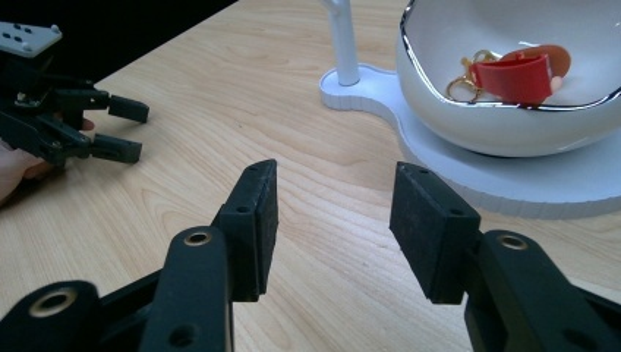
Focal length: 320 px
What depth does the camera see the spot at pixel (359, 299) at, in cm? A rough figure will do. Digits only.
18
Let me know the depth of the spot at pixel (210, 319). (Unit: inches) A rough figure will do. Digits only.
2
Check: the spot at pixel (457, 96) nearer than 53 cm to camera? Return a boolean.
true
